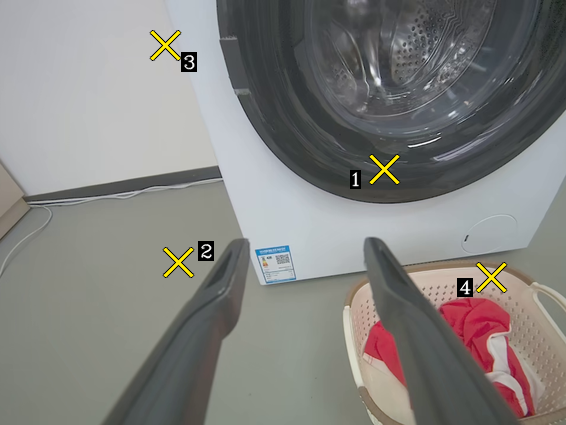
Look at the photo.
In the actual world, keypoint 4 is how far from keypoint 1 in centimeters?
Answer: It comes to 25.6 centimetres.
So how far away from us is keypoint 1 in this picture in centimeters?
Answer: I'd estimate 44.5 centimetres.
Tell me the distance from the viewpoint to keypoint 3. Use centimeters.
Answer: Approximately 82.0 centimetres.
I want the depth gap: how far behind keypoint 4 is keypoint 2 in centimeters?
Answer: Roughly 34.4 centimetres farther from the camera.
